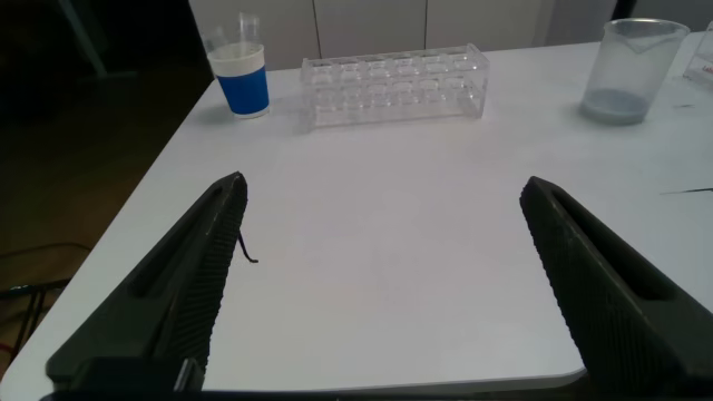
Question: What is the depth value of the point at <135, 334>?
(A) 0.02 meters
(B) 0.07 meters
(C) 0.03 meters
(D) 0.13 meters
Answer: (B)

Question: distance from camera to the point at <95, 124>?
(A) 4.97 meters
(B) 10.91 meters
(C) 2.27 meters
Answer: (C)

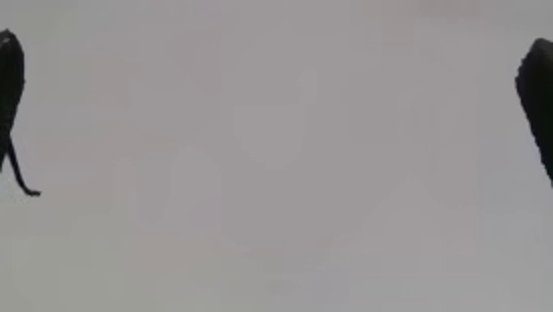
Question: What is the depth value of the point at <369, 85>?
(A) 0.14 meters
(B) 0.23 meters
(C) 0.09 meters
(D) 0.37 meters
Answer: (D)

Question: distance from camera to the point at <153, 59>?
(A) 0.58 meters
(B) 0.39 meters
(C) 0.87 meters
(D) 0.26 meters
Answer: (B)

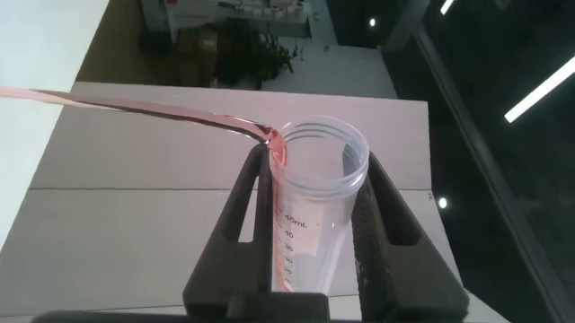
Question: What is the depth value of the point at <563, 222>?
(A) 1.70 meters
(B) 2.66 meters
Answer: (B)

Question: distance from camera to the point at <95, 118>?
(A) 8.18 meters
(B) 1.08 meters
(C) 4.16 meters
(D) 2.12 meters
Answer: (B)

